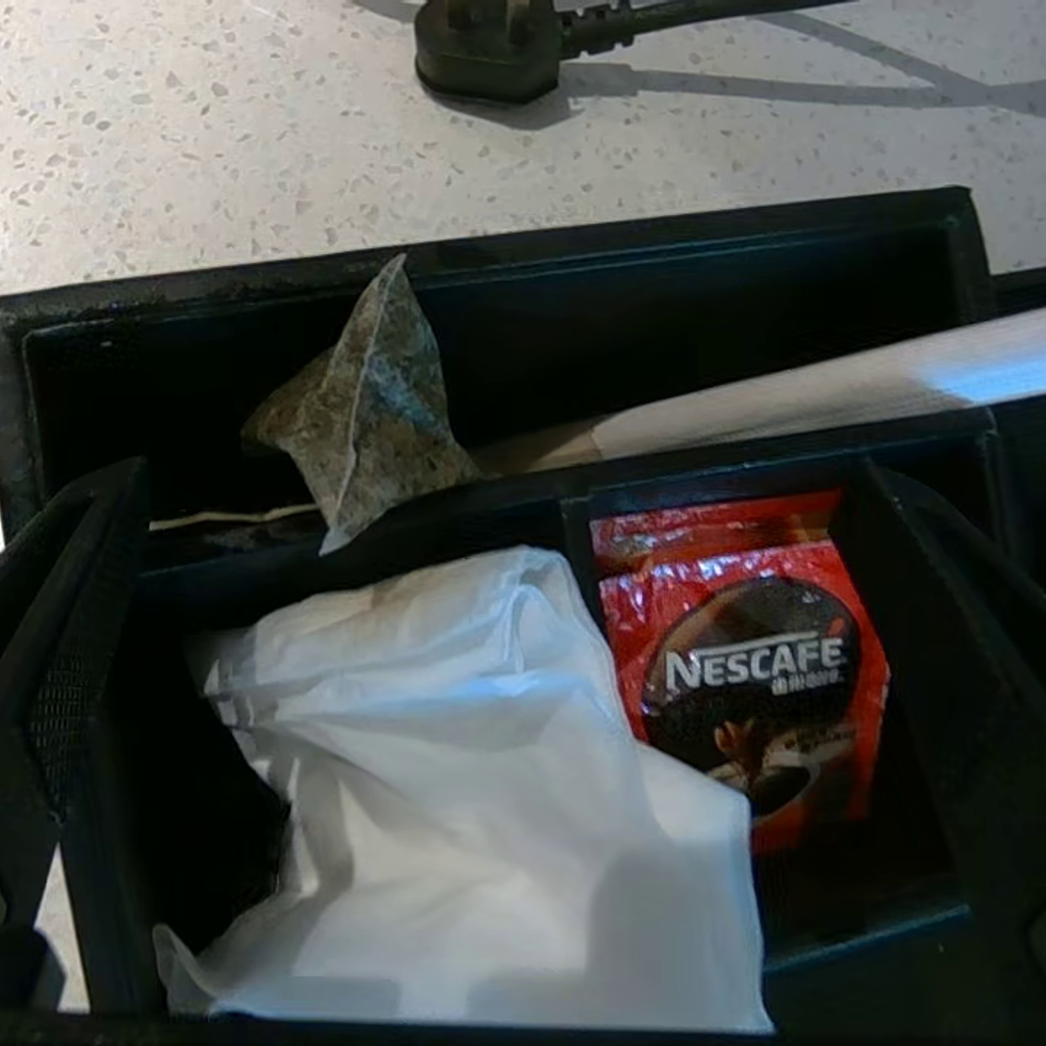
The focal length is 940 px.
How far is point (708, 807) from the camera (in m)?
0.133
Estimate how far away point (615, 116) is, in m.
0.280
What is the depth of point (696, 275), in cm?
15.9
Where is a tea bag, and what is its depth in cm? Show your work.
Location: (356, 419)
Endpoints: (278, 447), (441, 364)
Size in the image = √((441 - 278)² + (447 - 364)²) = 183 px
True size ≈ 2.7 cm
Depth = focal length · true size / size in the image = 940 · 2.7 / 183 = 13.9 cm
